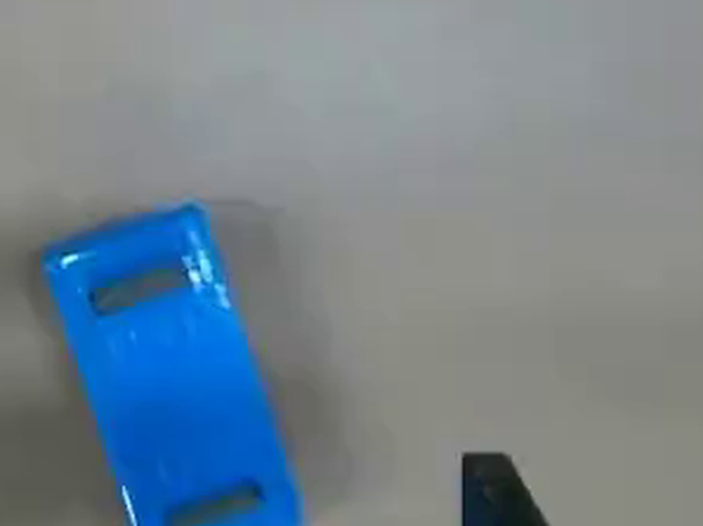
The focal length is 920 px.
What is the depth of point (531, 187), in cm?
33.1
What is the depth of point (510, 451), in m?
0.328
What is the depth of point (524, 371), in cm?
33.0
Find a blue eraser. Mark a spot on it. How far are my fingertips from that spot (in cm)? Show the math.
Where the fingertips would meet: at (200, 461), depth ≈ 15.6 cm
Blue eraser: at (140, 288), depth ≈ 29.5 cm
Ahead = object depth − fingertip depth = 29.5 − 15.6 = 13.9 cm
Right of the fingertips ≈ -2.7 cm
Down from the fingertips ≈ -0.7 cm
Straight-line distance = √(ahead² + right² + down²) = √(13.9² + (-2.7)² + (-0.7)²) = 14.2 cm
